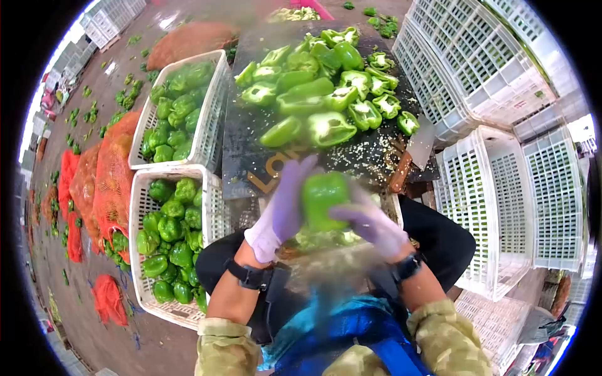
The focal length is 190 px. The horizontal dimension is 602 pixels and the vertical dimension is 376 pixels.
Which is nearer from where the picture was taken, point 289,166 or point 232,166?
point 289,166

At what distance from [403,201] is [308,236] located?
35.9 centimetres

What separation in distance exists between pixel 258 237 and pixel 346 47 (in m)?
0.578

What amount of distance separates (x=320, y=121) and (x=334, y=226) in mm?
270

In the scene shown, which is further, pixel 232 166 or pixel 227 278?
pixel 232 166

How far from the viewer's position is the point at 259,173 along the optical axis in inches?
18.11

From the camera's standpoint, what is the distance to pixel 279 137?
422mm

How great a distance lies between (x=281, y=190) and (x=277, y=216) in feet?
0.128

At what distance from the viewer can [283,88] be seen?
1.531 ft

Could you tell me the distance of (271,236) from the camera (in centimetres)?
28.1

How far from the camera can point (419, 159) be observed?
470mm

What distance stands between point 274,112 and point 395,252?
441mm

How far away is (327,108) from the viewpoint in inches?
17.51

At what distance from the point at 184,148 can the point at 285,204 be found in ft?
1.787

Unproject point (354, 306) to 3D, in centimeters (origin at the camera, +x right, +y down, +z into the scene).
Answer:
(10.1, 22.4, 36.0)

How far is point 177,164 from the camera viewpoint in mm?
479

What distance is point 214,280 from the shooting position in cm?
28.1

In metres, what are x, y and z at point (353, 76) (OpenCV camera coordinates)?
(0.127, -0.340, 0.439)

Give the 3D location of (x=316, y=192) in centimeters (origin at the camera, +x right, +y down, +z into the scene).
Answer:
(1.3, -1.3, 28.1)

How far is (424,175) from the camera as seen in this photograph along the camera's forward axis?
46.3 cm
